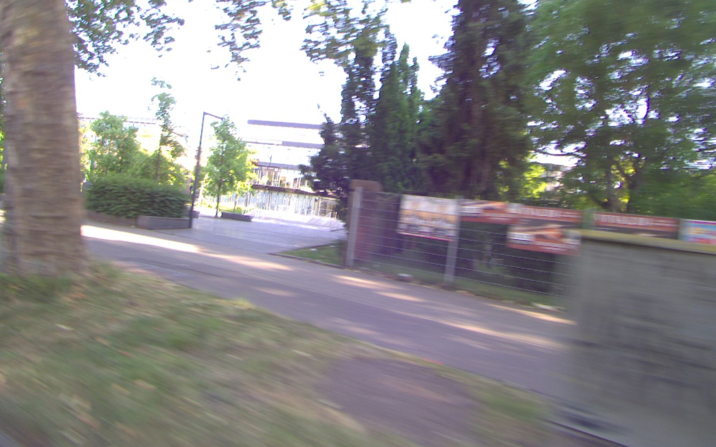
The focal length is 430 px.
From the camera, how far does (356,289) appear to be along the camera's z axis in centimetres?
792

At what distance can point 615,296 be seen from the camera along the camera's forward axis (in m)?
2.57

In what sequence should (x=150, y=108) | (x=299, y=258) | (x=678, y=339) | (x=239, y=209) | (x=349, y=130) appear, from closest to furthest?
(x=678, y=339), (x=299, y=258), (x=349, y=130), (x=150, y=108), (x=239, y=209)

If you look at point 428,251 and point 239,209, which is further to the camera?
point 239,209

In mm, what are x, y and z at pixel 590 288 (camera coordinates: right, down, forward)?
(1398, 379, 2633)

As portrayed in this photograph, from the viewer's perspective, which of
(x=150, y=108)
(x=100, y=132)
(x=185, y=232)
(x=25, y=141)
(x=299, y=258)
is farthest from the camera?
(x=100, y=132)

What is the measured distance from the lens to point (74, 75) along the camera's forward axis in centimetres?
461

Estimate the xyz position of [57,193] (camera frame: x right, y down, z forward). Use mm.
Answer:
(-3221, -308, 4414)

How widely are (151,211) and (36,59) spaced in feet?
37.8

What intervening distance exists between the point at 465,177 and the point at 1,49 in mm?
12852

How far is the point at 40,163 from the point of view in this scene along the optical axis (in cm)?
431

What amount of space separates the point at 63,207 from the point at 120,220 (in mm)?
11364

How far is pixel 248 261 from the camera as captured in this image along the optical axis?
32.5ft

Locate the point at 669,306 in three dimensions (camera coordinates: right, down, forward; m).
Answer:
(1.73, 0.45, 2.45)

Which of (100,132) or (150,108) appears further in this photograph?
(100,132)

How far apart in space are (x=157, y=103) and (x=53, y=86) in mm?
22051

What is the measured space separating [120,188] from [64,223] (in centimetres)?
1170

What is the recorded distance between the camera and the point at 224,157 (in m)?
30.8

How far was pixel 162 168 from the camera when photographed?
2552 cm

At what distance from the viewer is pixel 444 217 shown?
947cm

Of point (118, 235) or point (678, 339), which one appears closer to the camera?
point (678, 339)

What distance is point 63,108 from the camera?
4465 mm

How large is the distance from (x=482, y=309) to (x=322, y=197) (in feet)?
36.9
